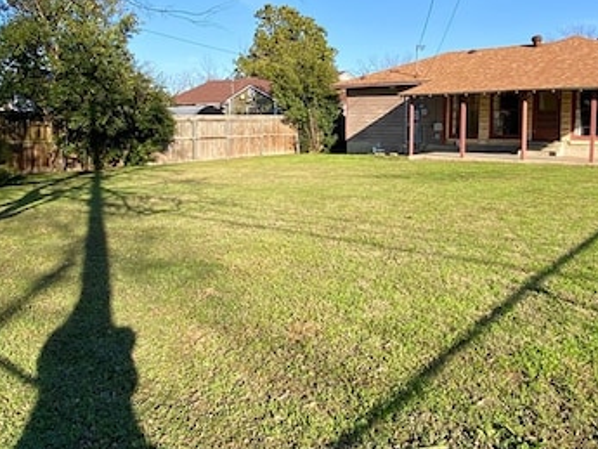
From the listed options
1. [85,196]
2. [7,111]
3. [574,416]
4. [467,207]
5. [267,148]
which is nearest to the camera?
[574,416]

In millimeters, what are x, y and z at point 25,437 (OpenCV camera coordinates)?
(-1325, 1012, 2789)

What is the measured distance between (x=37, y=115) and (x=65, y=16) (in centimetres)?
347

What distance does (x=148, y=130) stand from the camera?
17172mm

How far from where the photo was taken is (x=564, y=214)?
7.93 m

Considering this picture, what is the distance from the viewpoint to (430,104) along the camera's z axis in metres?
20.7

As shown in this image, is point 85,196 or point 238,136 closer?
point 85,196

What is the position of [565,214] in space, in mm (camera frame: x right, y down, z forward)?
(4032, -184, 7925)

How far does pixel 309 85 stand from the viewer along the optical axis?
903 inches

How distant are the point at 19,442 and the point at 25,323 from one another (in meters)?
1.69

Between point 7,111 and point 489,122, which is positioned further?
point 489,122

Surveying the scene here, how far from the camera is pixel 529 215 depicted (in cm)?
785

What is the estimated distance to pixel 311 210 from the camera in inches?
342

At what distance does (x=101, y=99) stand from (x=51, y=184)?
3642 millimetres

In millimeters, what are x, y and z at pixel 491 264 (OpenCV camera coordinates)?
(1929, 375, 5345)

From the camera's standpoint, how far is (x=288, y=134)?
23.5m

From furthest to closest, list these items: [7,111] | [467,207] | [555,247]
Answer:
[7,111]
[467,207]
[555,247]

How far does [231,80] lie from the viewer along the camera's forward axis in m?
41.1

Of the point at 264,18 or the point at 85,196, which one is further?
the point at 264,18

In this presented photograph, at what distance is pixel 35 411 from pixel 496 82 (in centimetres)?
1710

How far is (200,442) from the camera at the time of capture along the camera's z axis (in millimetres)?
2668

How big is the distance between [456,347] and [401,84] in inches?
747

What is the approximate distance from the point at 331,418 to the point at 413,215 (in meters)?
5.61
